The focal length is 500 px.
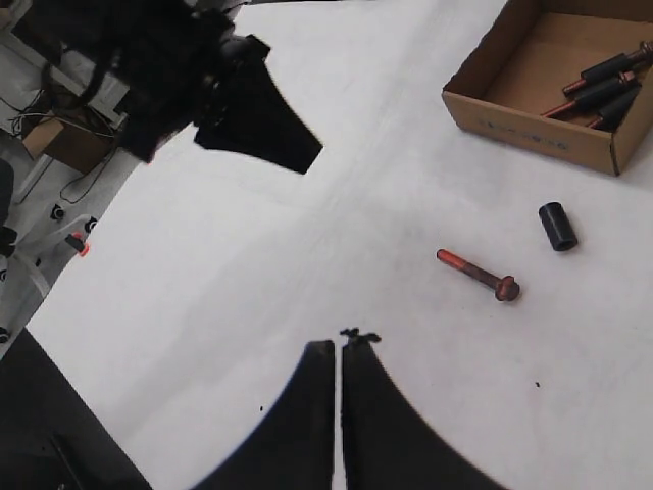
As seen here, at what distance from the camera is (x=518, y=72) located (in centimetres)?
47.8

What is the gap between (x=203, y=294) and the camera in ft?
1.843

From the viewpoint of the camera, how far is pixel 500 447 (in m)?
0.344

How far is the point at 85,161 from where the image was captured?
7.310ft

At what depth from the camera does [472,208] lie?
43.8 cm

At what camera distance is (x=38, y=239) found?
221.6 cm

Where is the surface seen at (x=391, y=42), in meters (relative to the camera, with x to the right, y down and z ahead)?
(0.067, -0.213, 0.592)

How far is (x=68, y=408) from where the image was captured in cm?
58.8

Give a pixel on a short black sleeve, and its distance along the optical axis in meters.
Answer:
(558,227), 0.379 meters

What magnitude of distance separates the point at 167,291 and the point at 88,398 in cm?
14.8

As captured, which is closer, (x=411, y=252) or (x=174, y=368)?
(x=411, y=252)

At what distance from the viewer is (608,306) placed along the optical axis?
1.146ft

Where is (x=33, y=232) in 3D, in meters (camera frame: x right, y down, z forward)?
(-1.369, 0.040, 2.294)

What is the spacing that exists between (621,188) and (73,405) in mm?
607

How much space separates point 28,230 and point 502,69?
242.6cm

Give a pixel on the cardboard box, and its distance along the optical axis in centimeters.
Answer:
(531,128), 40.4 centimeters

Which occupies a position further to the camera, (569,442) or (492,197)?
(492,197)

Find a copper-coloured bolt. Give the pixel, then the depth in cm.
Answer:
(479, 276), 39.5 cm

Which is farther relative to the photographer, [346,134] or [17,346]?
[17,346]

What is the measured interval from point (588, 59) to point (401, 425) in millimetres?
459
